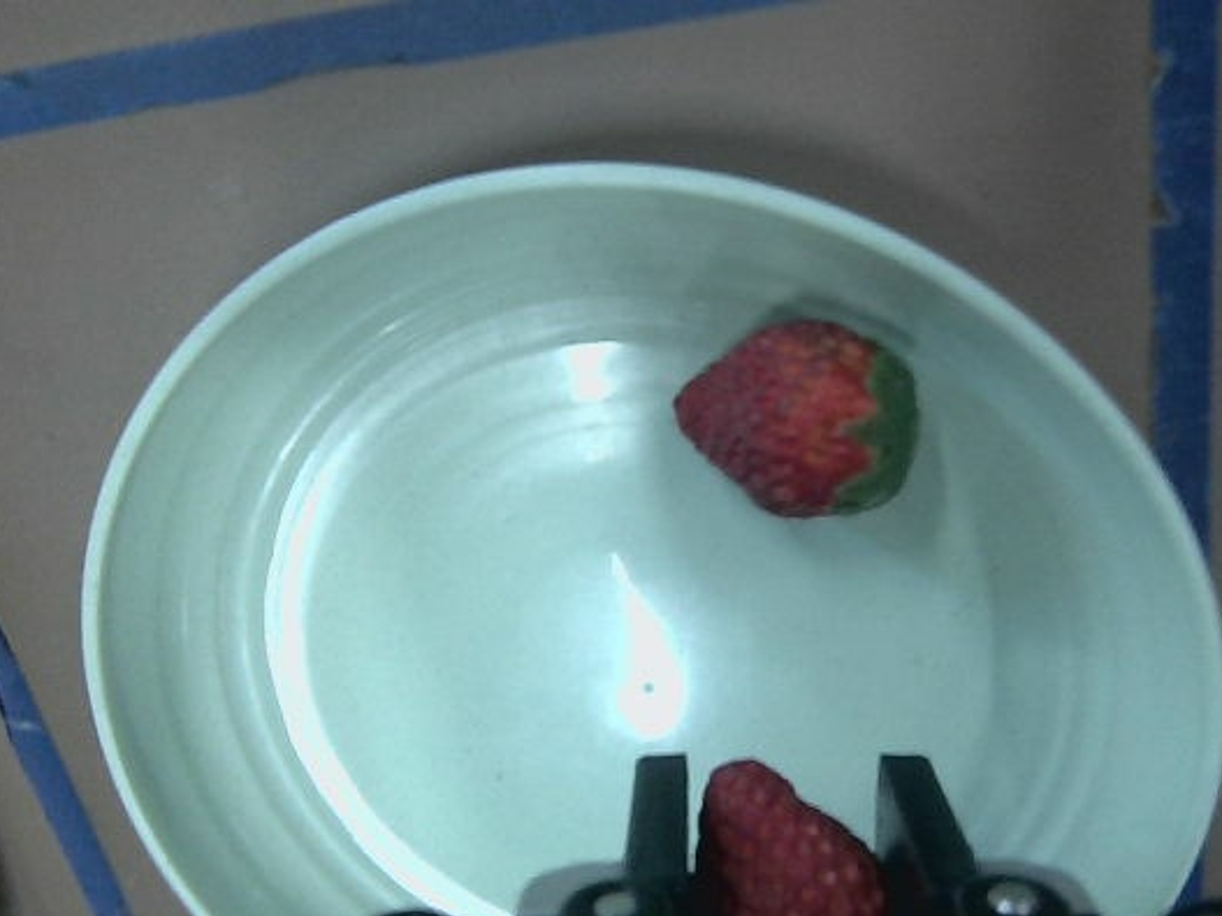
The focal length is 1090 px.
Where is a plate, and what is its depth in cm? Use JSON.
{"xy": [425, 573], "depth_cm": 20.3}
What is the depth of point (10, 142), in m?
0.184
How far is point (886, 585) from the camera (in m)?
0.195
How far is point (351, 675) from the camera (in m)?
0.213
